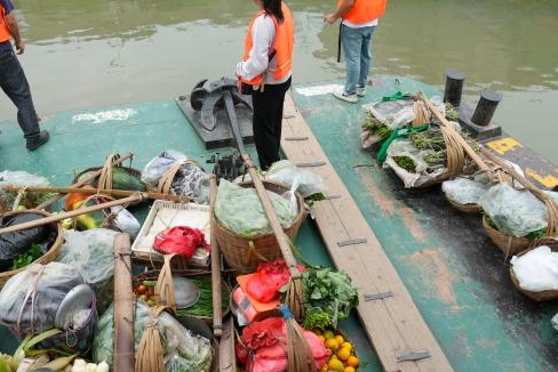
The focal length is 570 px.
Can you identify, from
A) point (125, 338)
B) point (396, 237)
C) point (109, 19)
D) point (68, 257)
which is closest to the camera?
point (125, 338)

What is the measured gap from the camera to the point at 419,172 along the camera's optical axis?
16.9 ft

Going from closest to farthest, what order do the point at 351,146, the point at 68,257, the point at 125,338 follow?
1. the point at 125,338
2. the point at 68,257
3. the point at 351,146

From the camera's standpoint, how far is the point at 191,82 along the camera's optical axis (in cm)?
870

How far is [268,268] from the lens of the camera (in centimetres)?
375

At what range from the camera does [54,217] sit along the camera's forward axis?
3.96 m

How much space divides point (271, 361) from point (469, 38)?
8.77 meters

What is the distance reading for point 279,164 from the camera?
470 cm

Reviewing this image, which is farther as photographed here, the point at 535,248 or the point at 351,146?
the point at 351,146

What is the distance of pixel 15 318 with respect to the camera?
336 cm

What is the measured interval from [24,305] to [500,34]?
983 cm

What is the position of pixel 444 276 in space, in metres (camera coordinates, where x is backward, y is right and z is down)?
(-4.50, 1.26, 0.68)

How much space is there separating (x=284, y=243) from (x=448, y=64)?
7.00 meters

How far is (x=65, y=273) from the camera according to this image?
3568 mm

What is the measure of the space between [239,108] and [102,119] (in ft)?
5.25

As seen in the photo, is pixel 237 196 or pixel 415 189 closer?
pixel 237 196

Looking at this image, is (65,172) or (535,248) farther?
(65,172)

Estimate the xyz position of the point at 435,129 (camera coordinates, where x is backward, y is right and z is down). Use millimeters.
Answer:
(-5394, 1467, -550)

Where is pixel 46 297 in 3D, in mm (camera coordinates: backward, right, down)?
(-3407, -1395, 656)

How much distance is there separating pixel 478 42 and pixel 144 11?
6515mm

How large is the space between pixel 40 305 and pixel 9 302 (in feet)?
0.65

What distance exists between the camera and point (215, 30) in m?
10.4

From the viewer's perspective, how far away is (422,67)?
9.50 m
